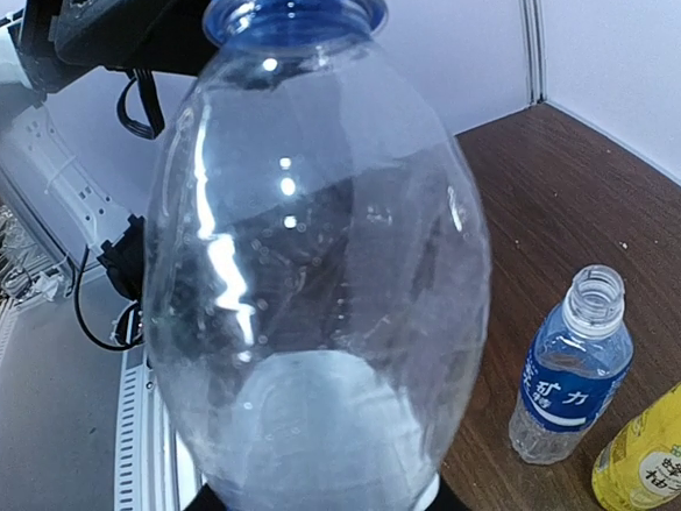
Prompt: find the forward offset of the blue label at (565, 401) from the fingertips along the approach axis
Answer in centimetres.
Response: Measured along the approach axis, the fingertips are short of the blue label at (565, 401) by 5.5 centimetres.

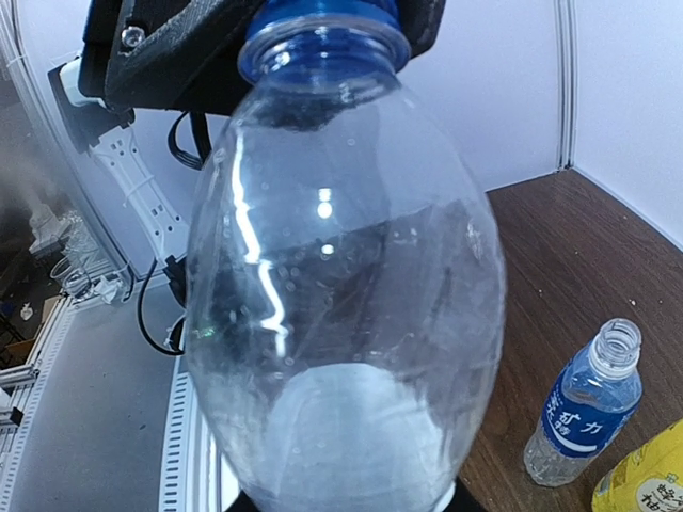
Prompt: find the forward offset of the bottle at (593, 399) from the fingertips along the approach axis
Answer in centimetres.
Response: Measured along the approach axis, the fingertips are short of the bottle at (593, 399) by 5.8 centimetres.

